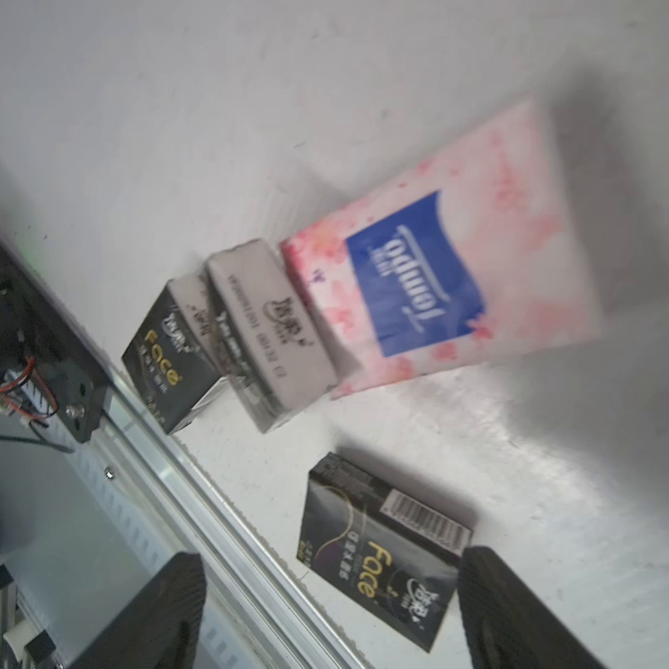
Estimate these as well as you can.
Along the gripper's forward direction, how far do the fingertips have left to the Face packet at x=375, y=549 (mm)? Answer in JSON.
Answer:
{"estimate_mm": 28}
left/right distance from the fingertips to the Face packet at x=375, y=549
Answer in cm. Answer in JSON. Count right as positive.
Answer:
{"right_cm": 2.2}
